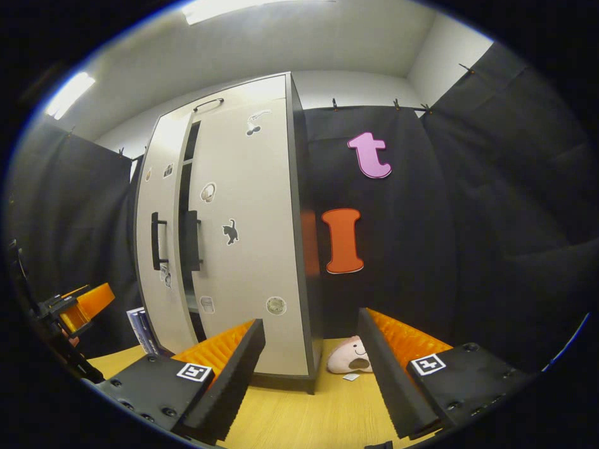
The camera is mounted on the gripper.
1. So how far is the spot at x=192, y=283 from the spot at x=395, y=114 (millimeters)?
about 1335 millimeters
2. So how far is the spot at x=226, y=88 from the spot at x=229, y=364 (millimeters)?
about 782 millimeters
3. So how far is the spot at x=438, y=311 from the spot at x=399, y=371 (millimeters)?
about 1069 millimeters
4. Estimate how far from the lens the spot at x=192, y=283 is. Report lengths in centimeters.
about 44.1 centimeters
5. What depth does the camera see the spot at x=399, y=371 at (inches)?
about 2.4 inches
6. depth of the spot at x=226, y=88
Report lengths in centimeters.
about 51.5 centimeters
